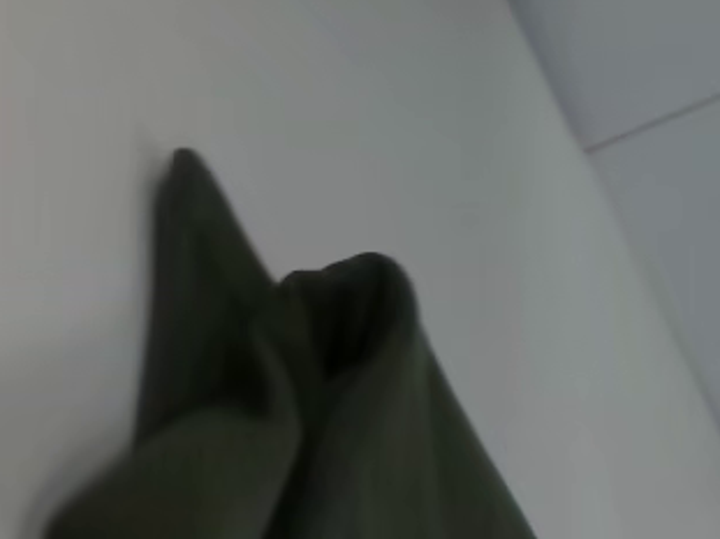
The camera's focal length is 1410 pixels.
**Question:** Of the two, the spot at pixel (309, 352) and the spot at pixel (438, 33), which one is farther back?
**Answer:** spot at pixel (438, 33)

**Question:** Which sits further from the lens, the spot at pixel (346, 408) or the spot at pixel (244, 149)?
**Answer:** spot at pixel (244, 149)

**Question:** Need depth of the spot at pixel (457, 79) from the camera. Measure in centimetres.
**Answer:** 71.9

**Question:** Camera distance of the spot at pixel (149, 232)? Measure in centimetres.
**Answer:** 33.1

